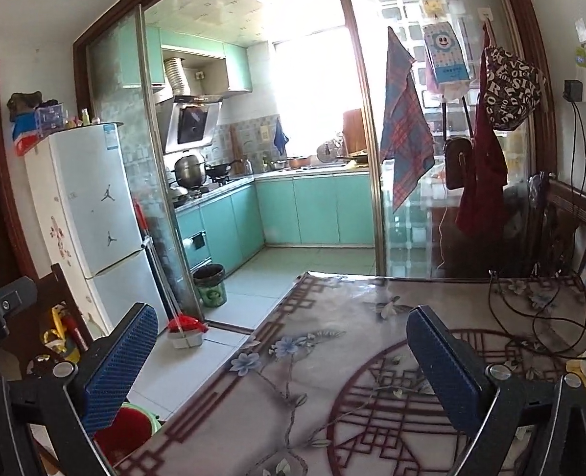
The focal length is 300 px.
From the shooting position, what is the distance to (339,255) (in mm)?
2733

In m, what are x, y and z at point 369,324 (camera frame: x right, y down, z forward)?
(0.160, 0.182, 0.601)

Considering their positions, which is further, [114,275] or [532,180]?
[114,275]

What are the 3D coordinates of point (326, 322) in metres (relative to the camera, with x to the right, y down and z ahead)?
(0.074, 0.182, 0.633)

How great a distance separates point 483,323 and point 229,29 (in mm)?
2986

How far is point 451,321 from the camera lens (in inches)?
21.42

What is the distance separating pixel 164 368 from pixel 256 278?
1.19 m

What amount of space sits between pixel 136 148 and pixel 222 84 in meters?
1.57

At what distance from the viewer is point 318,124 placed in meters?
3.10

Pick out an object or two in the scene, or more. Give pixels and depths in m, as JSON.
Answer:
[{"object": "table", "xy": [326, 403], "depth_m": 0.424}]

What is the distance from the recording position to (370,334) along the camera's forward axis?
0.57 meters

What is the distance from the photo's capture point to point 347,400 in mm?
422

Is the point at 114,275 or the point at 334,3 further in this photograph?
the point at 334,3

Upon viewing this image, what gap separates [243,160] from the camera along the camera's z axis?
3172mm

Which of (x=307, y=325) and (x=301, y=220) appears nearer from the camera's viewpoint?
(x=307, y=325)

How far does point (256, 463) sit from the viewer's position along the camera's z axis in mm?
327

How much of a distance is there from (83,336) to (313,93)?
3.09 meters

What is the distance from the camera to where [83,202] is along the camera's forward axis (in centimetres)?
135.1
